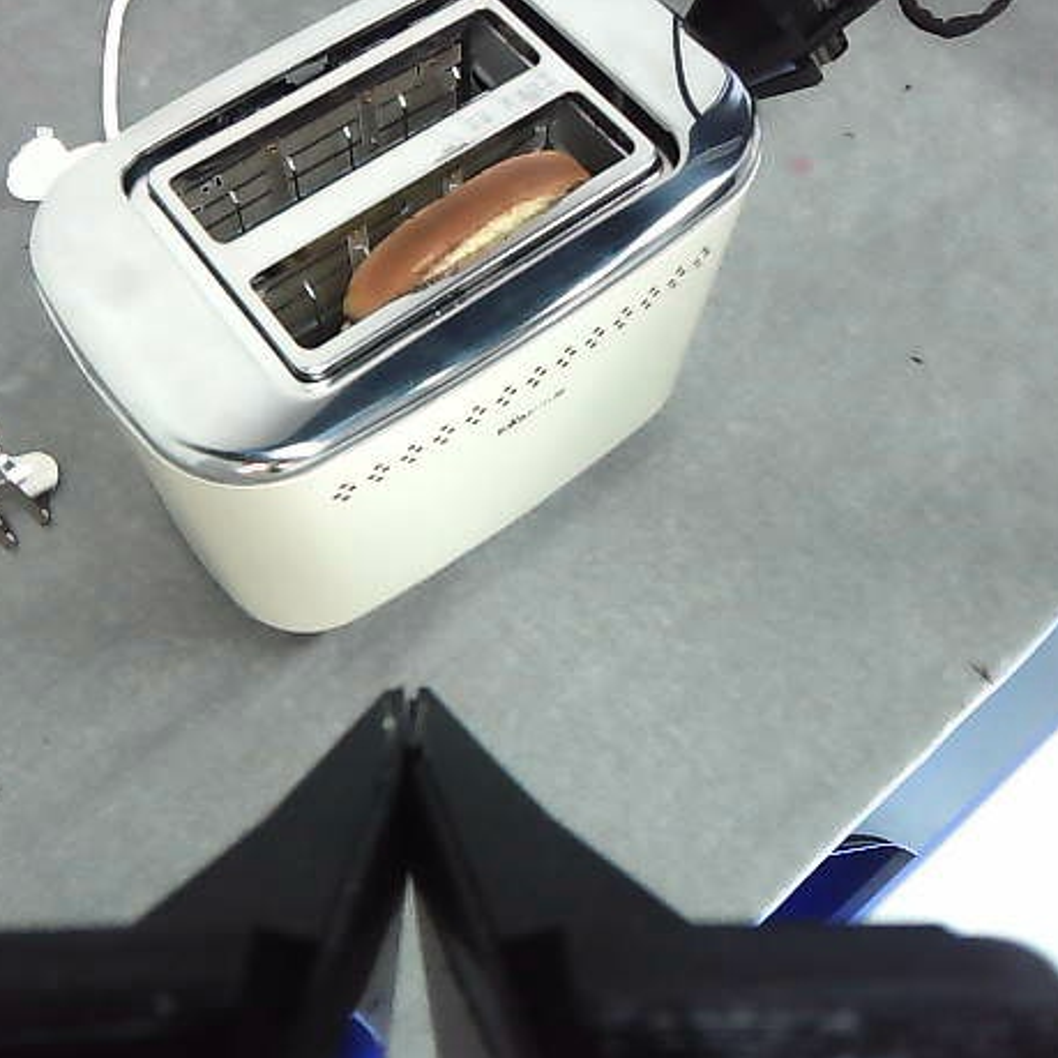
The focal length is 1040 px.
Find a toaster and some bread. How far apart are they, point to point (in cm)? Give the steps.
Toaster: at (326, 452), depth ≈ 31.9 cm
Bread: at (499, 199), depth ≈ 34.1 cm
Difference in the image plane ≈ 10.0 cm
Depth difference = 34.1 - 31.9 = 2.2 cm
Total distance = sqrt(difference in the image plane^2 + depth difference^2) = sqrt(10.0^2 + 2.2^2) = 10.2 cm
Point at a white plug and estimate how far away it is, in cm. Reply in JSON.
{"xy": [44, 157], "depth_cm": 58.2}
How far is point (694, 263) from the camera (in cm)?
38.6
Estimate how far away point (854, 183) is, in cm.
57.6
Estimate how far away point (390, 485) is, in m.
0.36
